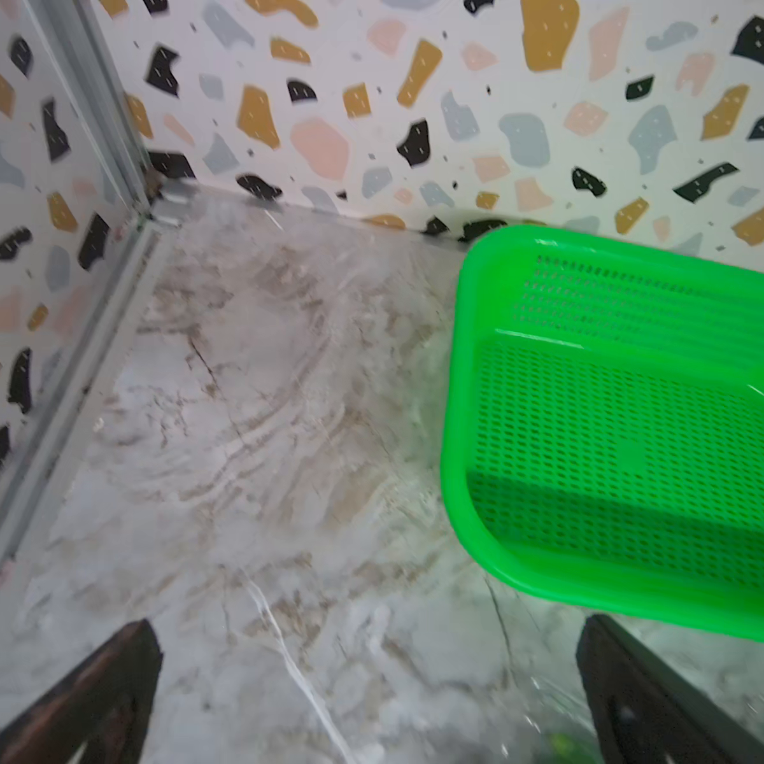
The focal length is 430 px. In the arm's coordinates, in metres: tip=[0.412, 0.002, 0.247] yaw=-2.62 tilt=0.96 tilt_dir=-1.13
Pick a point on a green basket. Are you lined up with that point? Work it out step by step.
Green basket: at (706, 463)
Going straight down, the gripper lands at: (334, 639)
Error right in the image ≈ 0.330 m
Error up in the image ≈ 0.129 m
Image right, in the arm's axes = (cos(yaw), sin(yaw)) = (cos(-2.62), sin(-2.62)) = (-0.867, -0.498)
Image up, in the arm's axes = (-sin(yaw), cos(yaw)) = (0.498, -0.867)
Move = error right × image right + error up × image up = 0.330 × (-0.867, -0.498) + 0.129 × (0.498, -0.867) = (-0.222, -0.276) m
Target = tip + move = (0.412, 0.002) + (-0.222, -0.276) = (0.190, -0.274) m
Length of the move = √((-0.222)² + (-0.276)²) = 0.354 m
Lined up (within 0.02 m)? 0.354 ≥ 0.02, so no
